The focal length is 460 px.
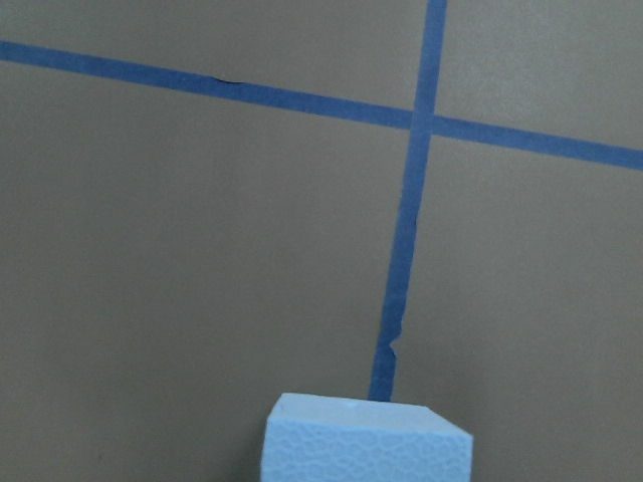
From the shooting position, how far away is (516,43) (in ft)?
0.766

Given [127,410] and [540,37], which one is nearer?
[127,410]

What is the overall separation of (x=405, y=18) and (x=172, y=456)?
0.768 ft

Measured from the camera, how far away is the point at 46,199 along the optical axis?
216 millimetres

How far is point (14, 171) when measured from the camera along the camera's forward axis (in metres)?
0.219

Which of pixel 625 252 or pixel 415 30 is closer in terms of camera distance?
pixel 625 252

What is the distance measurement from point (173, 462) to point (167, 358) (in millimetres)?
43

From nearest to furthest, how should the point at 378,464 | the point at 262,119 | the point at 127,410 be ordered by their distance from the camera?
the point at 378,464 → the point at 127,410 → the point at 262,119

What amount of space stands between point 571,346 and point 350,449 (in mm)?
121

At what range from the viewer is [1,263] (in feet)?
0.690

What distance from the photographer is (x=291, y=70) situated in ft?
0.753

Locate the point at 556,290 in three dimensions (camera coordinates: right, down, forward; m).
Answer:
(0.107, 0.023, 0.211)

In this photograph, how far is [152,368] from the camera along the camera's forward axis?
20.3cm

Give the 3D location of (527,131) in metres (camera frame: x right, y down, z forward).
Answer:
(0.100, -0.053, 0.225)

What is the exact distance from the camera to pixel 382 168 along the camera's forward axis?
0.221 metres

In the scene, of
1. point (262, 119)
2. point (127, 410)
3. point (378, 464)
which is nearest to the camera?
point (378, 464)

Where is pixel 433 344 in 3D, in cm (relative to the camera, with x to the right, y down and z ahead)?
(5.0, 4.7, 20.6)

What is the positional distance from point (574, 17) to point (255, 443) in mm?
258

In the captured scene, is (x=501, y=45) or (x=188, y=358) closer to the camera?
(x=188, y=358)

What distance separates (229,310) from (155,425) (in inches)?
2.25

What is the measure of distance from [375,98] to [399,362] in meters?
0.125

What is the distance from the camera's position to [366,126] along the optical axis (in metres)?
0.225

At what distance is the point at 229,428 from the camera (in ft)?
0.654
